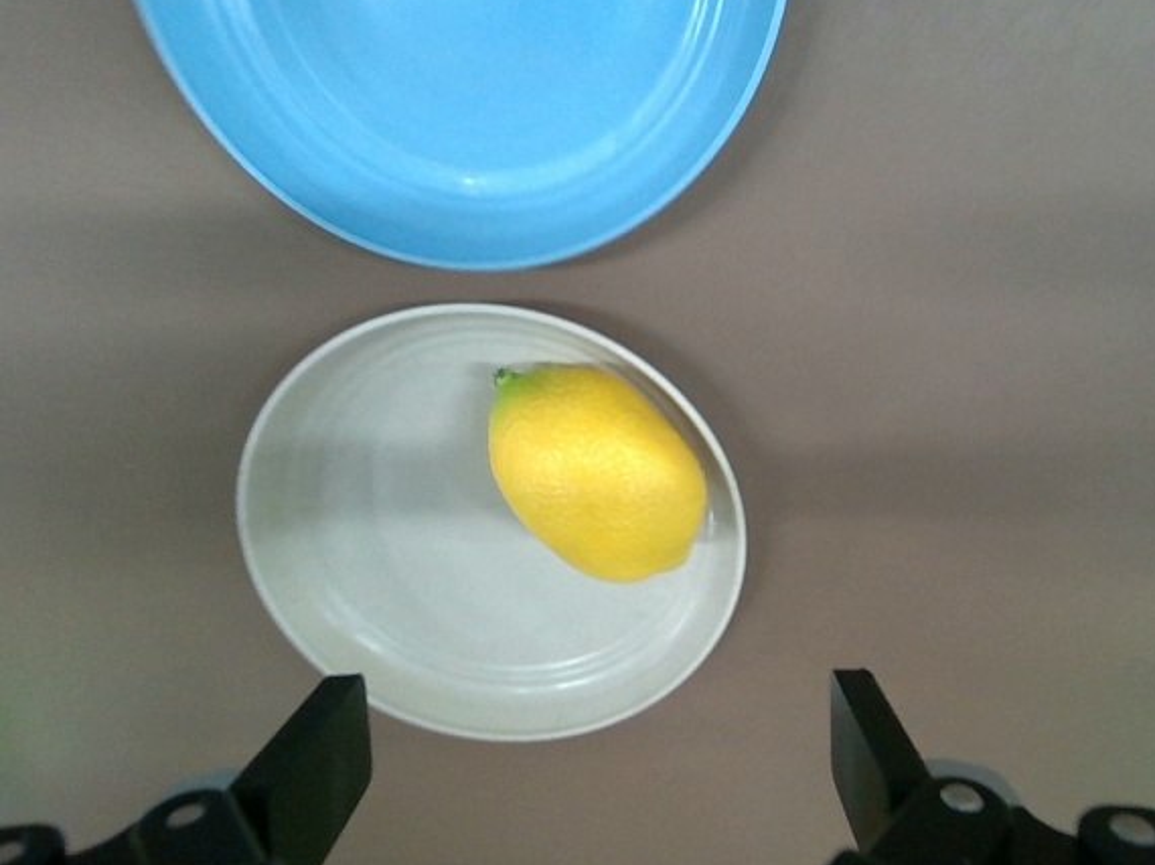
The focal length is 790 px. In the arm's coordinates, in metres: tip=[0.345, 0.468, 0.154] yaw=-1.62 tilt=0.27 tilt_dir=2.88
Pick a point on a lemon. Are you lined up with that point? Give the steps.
Lemon: pixel (598, 473)
Spot straight below the gripper: (635, 461)
Offset right in the image ~ -0.012 m
Offset up in the image ~ -0.003 m
Image right, in the arm's axes = (cos(yaw), sin(yaw)) = (cos(-1.62), sin(-1.62)) = (-0.049, -0.999)
Image up, in the arm's axes = (-sin(yaw), cos(yaw)) = (0.999, -0.049)
Move = offset right * image right + offset up * image up = -0.012 * (-0.049, -0.999) + (-0.003) * (0.999, -0.049) = (-0.002, 0.012) m
Goal = tip + move = (0.345, 0.468) + (-0.002, 0.012) = (0.343, 0.480) m
Length of the move = sqrt((-0.002)**2 + 0.012**2) = 0.012 m
Lined up (within 0.02 m)? 0.012 < 0.02, so yes
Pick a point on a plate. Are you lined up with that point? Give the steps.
Plate: pixel (386, 560)
Spot straight below the gripper: (635, 461)
Offset right in the image ~ -0.111 m
Offset up in the image ~ -0.071 m
Image right, in the arm's axes = (cos(yaw), sin(yaw)) = (cos(-1.62), sin(-1.62)) = (-0.049, -0.999)
Image up, in the arm's axes = (-sin(yaw), cos(yaw)) = (0.999, -0.049)
Move = offset right * image right + offset up * image up = -0.111 * (-0.049, -0.999) + (-0.071) * (0.999, -0.049) = (-0.065, 0.114) m
Goal = tip + move = (0.345, 0.468) + (-0.065, 0.114) = (0.280, 0.582) m
Length of the move = sqrt((-0.065)**2 + 0.114**2) = 0.131 m
Lined up (within 0.02 m)? 0.131 >= 0.02, so no
